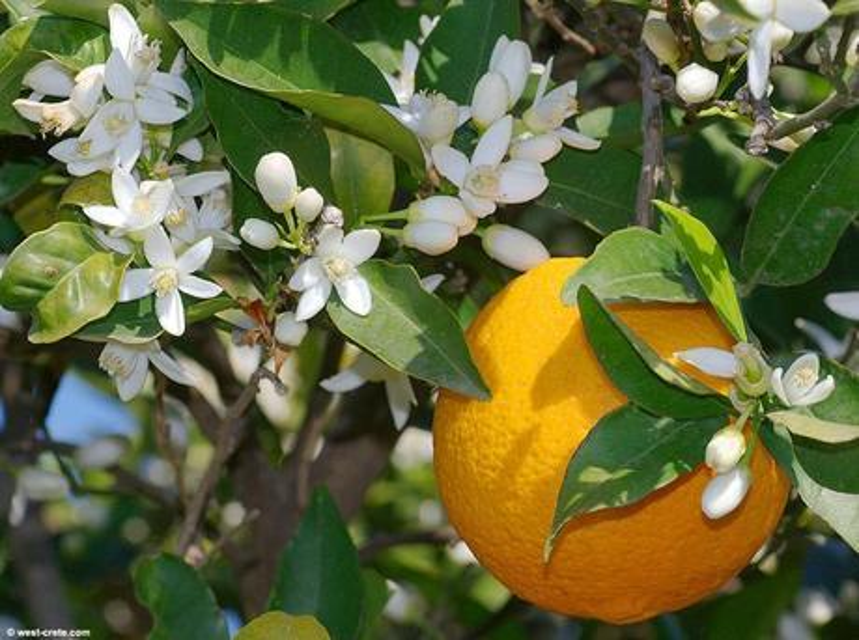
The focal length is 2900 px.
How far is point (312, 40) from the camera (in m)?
0.666
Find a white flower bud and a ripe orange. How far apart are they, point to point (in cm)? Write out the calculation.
White flower bud: at (514, 247), depth: about 67.2 cm
Ripe orange: at (542, 443), depth: about 62.0 cm
Gap in the image plane: about 4.3 cm
Depth gap = 67.2 - 62.0 = 5.2 cm
Distance = sqrt(gap in the image plane^2 + depth gap^2) = sqrt(4.3^2 + 5.2^2) = 6.7 cm
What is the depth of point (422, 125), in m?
0.667
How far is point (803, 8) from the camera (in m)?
0.595
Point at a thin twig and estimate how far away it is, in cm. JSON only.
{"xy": [221, 456], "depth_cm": 77.7}
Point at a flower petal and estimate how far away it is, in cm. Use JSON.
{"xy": [710, 361], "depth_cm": 60.7}
